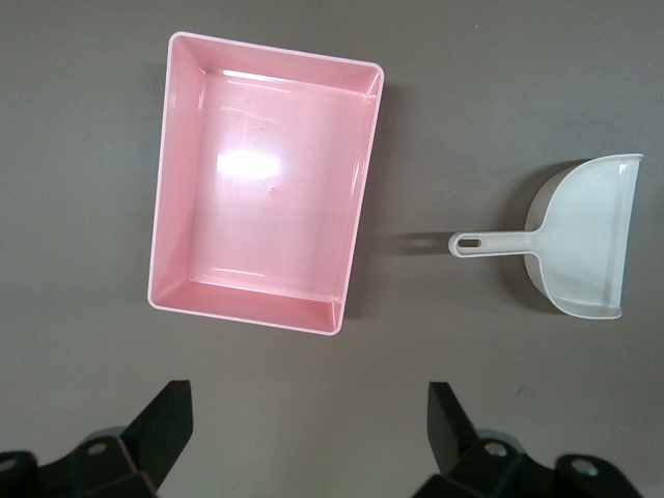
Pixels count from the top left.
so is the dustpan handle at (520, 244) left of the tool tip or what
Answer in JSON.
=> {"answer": false}
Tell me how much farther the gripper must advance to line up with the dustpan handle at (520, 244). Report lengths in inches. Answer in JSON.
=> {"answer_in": 14.2}
